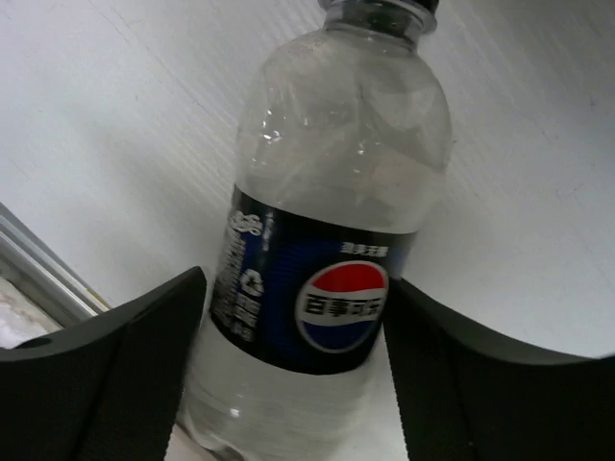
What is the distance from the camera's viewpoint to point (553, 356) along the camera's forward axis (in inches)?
2.70

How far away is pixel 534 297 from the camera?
0.473 feet

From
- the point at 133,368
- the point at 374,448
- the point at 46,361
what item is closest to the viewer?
the point at 46,361

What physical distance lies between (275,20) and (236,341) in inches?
4.05

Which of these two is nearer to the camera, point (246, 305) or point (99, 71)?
point (246, 305)

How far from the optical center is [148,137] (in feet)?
0.457

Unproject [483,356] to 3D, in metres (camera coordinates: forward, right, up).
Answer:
(0.068, 0.032, -0.022)

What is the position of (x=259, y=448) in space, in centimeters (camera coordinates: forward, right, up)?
(10.9, -1.4, -6.2)

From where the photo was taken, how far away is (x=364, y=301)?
0.321ft

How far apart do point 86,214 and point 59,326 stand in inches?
2.23

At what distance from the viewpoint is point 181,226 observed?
0.148m

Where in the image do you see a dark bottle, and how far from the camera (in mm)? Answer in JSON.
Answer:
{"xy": [336, 126], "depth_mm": 90}

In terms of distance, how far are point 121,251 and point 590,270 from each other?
183mm

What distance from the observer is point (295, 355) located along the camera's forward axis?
0.324 ft

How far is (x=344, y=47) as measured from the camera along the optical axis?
0.312 ft

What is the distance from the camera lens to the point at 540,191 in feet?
0.435

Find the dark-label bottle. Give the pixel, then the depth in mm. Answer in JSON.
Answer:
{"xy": [312, 289], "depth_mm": 93}

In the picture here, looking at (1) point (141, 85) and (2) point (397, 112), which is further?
(1) point (141, 85)
